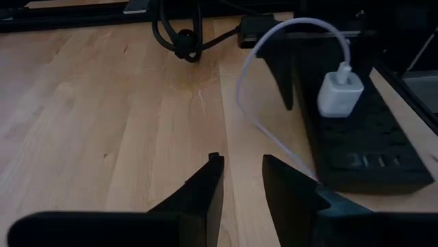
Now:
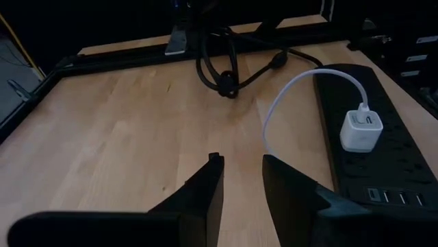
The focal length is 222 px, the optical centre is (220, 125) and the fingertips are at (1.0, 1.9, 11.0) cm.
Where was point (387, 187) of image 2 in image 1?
[366, 152]
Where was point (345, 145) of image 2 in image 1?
[323, 110]
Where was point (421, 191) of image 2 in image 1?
[398, 153]
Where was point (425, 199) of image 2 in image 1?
[402, 159]
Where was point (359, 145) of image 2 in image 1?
[338, 109]
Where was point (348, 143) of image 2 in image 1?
[326, 108]
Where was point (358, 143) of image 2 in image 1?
[336, 107]
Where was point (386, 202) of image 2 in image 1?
[366, 167]
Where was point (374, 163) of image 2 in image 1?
[353, 128]
